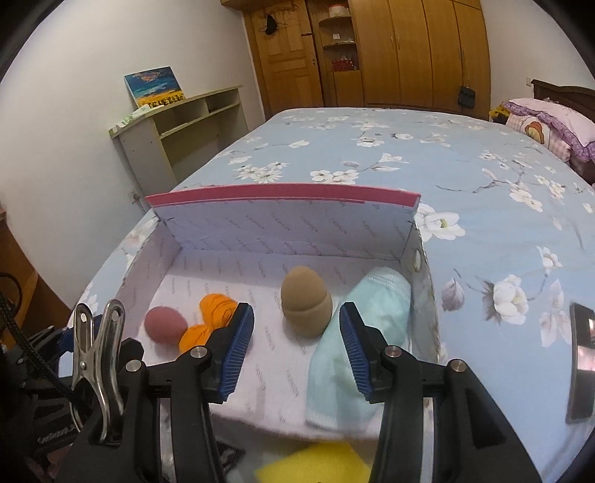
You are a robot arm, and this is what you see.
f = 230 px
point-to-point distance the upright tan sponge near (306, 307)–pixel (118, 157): 1559 mm
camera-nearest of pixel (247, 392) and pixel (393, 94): pixel (247, 392)
